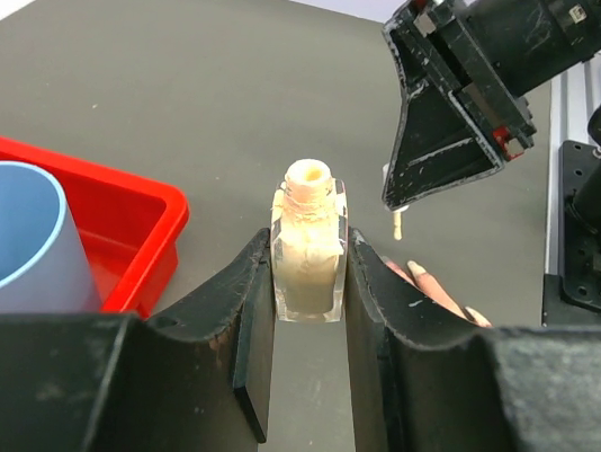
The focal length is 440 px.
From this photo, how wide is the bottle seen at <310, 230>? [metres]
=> about 0.020 m
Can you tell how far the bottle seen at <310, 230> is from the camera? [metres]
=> about 0.114 m
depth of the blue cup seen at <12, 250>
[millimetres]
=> about 284 mm
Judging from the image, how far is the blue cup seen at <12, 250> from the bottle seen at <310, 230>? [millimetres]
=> about 260 mm
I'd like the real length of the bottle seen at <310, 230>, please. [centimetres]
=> about 4.6 cm
